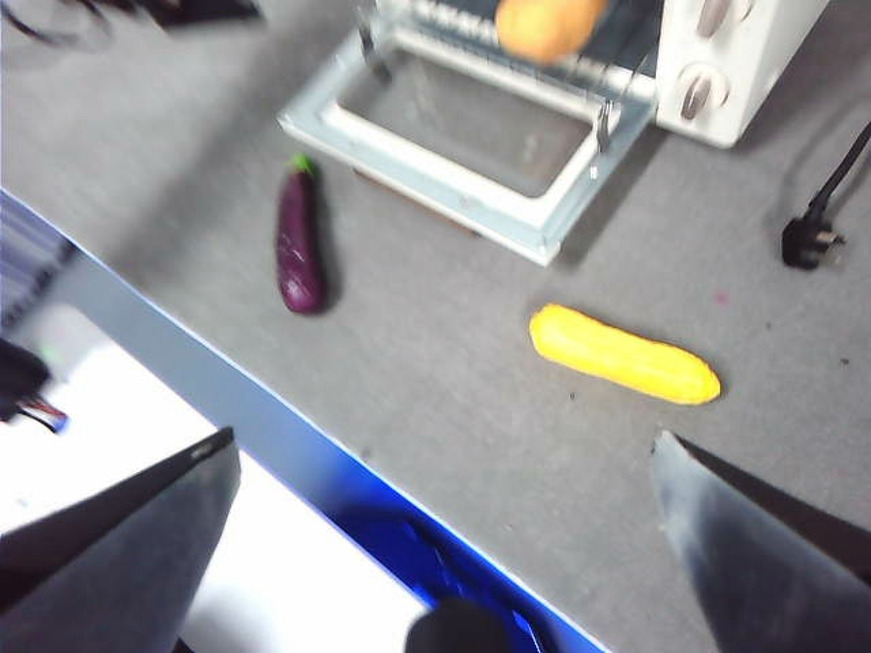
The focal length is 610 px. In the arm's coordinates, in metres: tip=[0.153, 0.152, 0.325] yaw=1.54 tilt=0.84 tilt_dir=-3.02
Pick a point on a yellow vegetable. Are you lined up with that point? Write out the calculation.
Yellow vegetable: at (655, 367)
Going straight down, the gripper lands at: (518, 570)
Offset right in the image ≈ 0.098 m
Offset up in the image ≈ 0.122 m
Image right, in the arm's axes = (cos(yaw), sin(yaw)) = (cos(1.54), sin(1.54)) = (0.031, 1.000)
Image up, in the arm's axes = (-sin(yaw), cos(yaw)) = (-1.000, 0.031)
Move = offset right × image right + offset up × image up = 0.098 × (0.031, 1.000) + 0.122 × (-1.000, 0.031) = (-0.119, 0.102) m
Goal = tip + move = (0.153, 0.152) + (-0.119, 0.102) = (0.034, 0.254) m
Distance to move = √((-0.119)² + 0.102²) = 0.157 m
Lined up (within 0.02 m)? 0.157 ≥ 0.02, so no
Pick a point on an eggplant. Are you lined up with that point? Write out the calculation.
Eggplant: at (297, 257)
Going straight down, the gripper lands at: (518, 570)
Offset right in the image ≈ -0.168 m
Offset up in the image ≈ 0.236 m
Image right, in the arm's axes = (cos(yaw), sin(yaw)) = (cos(1.54), sin(1.54)) = (0.031, 1.000)
Image up, in the arm's axes = (-sin(yaw), cos(yaw)) = (-1.000, 0.031)
Move = offset right × image right + offset up × image up = -0.168 × (0.031, 1.000) + 0.236 × (-1.000, 0.031) = (-0.241, -0.161) m
Goal = tip + move = (0.153, 0.152) + (-0.241, -0.161) = (-0.088, -0.009) m
Distance to move = √((-0.241)² + (-0.161)²) = 0.290 m
Lined up (within 0.02 m)? 0.290 ≥ 0.02, so no
